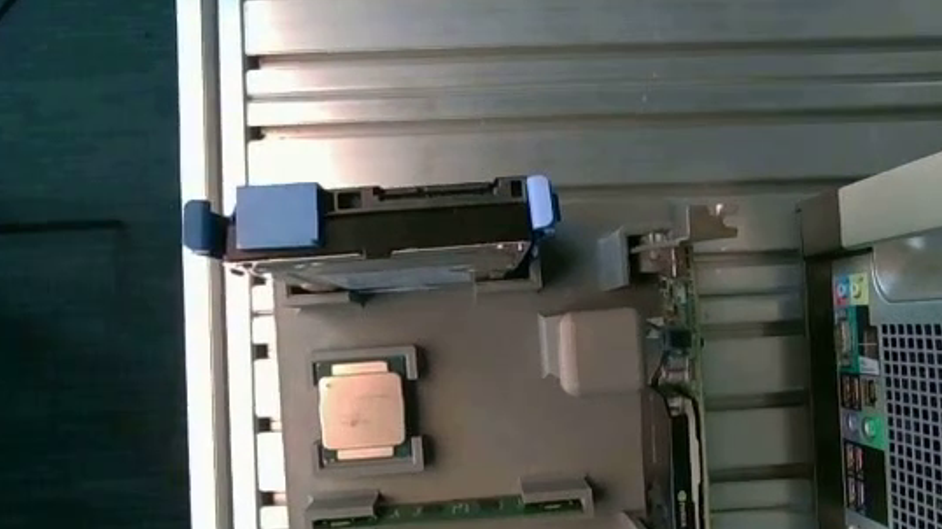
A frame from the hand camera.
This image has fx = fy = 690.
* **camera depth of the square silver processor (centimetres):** 35.3
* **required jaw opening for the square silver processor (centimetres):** 4.3
